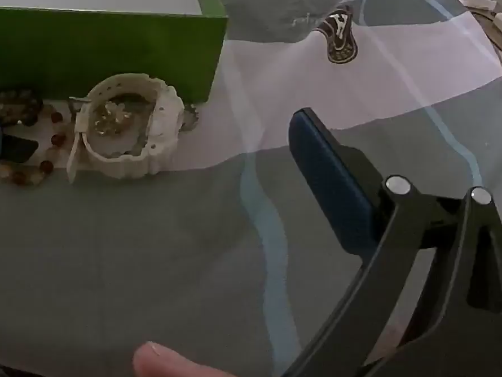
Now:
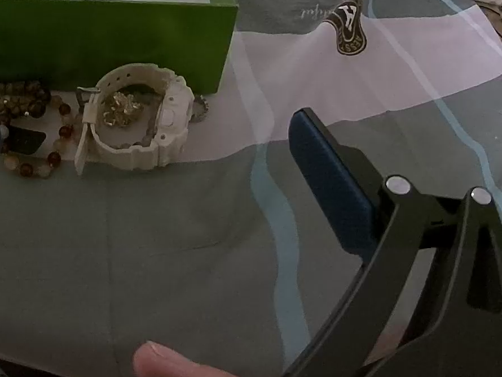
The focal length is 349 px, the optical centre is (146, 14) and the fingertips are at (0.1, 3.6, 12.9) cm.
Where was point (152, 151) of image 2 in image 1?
[142, 160]
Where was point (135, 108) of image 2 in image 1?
[126, 117]
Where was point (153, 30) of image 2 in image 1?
[143, 40]
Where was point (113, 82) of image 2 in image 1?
[104, 91]
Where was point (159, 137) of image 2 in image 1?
[149, 146]
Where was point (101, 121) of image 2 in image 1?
[92, 130]
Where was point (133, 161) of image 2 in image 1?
[124, 169]
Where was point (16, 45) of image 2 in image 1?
[7, 55]
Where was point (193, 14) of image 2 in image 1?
[184, 25]
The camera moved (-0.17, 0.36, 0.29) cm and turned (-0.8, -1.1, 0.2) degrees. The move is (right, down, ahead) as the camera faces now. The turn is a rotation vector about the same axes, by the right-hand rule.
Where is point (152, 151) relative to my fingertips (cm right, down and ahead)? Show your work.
Match in image 1: (142, 160)
Lens distortion: small
Corrected for the turn = (142, 160) rotated by (0.8, 1.1, -0.2) degrees = (149, 154)
Shift in x = 149 - 152 = -3 px, too small to triangulate
Estimated depth ≈ 17.7 cm
Right of the camera ≈ 0.3 cm
Down from the camera ≈ 7.4 cm
From the fingertips = (right, down, depth) - fingertips = (0.3, 7.4, 17.7) - (0.1, 3.6, 12.9) = (0.2, 3.8, 4.8) cm
Would closing now pinch that exact spot? no
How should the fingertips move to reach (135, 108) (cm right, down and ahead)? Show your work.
Match in image 1: (126, 117)
Lens distortion: small
Corrected for the turn = (126, 117) rotated by (0.8, 1.1, -0.2) degrees = (133, 112)
Shift in y = 112 - 108 = 4 px, too small to triangulate
Estimated depth ≈ 21.6 cm
Right of the camera ≈ -0.7 cm
Down from the camera ≈ 6.0 cm
From the fingertips = (right, down, depth) - fingertips = (-0.7, 6.0, 21.6) - (0.1, 3.6, 12.9) = (-0.8, 2.4, 8.7) cm
Would closing now pinch that exact spot? no
